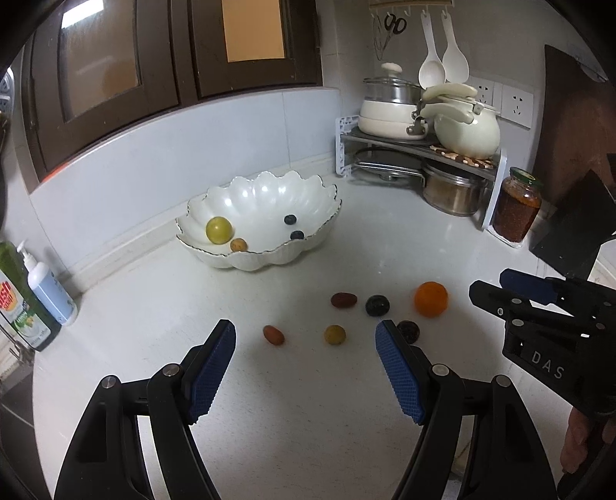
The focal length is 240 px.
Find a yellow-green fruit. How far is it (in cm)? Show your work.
Location: (219, 230)
Edges: (209, 240), (228, 221)
Size in pixels = sqrt((228 - 209)**2 + (240 - 221)**2) = 27 px
True size ~ 4.5 cm
Depth = focal length * true size / size in pixels = 240 * 4.5 / 27 = 40.0 cm
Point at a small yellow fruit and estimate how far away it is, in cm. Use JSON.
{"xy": [240, 244], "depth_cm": 36.4}
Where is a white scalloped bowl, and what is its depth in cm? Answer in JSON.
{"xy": [255, 207], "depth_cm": 48.0}
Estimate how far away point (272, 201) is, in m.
0.482
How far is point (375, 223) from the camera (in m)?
0.430
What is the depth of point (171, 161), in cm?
37.5
